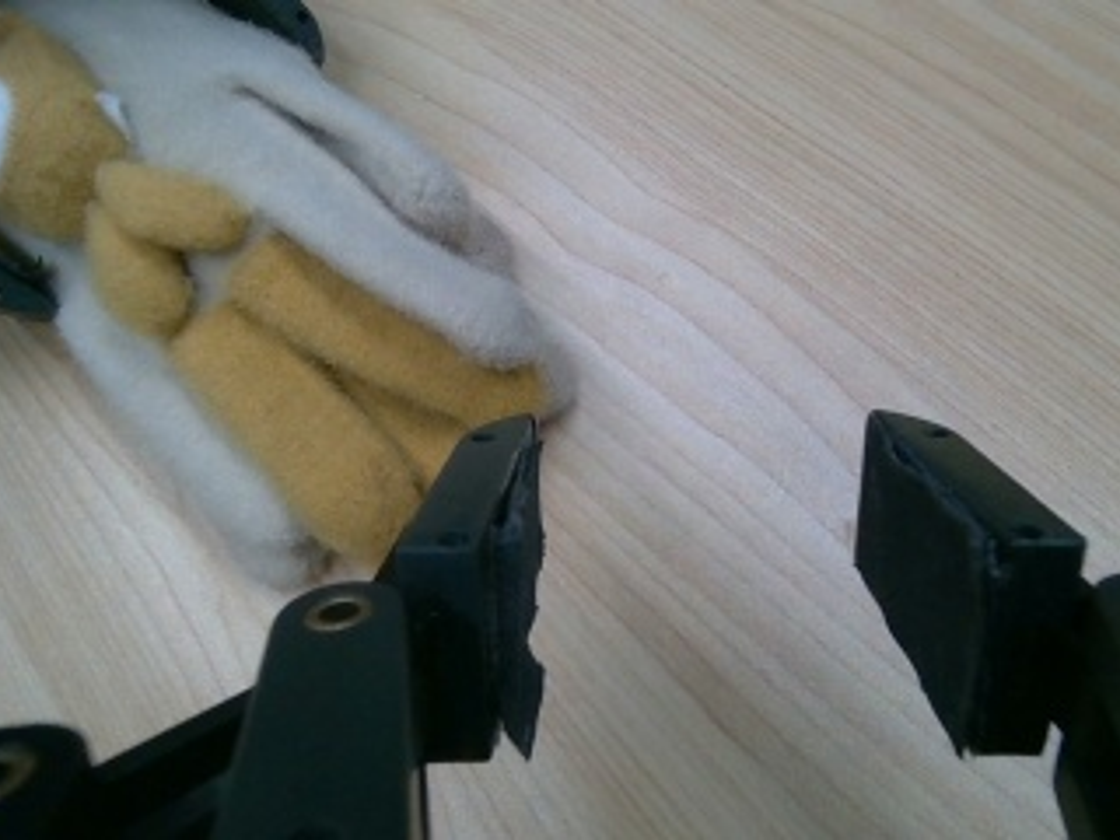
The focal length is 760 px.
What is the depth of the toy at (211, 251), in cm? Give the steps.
Real span ≈ 8.6 cm
Endpoints: (78, 360), (377, 117)
Span in pixels = √((377 - 78)² + (360 - 117)²) = 385 px
Distance from the camera = focal length × real span / span in pixels = 760 × 8.6 / 385 = 17.0 cm
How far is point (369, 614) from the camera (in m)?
0.065
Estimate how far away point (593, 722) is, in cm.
14.7
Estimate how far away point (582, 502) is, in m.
0.166
